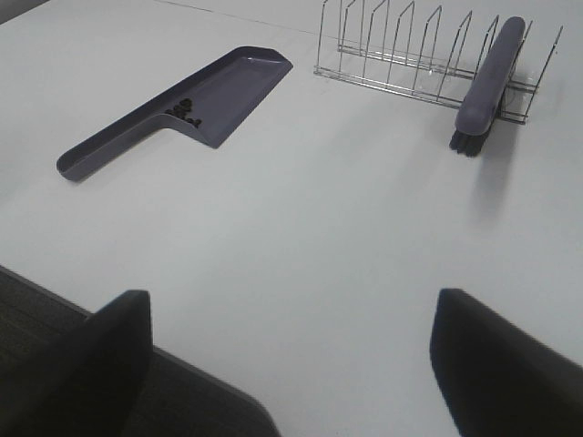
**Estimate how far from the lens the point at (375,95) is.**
65.5 centimetres

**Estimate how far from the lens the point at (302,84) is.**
68.2 centimetres

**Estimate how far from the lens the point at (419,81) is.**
67.7 centimetres

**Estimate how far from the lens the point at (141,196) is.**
52.3 centimetres

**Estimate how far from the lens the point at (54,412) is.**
7.3 centimetres

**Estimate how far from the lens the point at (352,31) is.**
79.0 centimetres

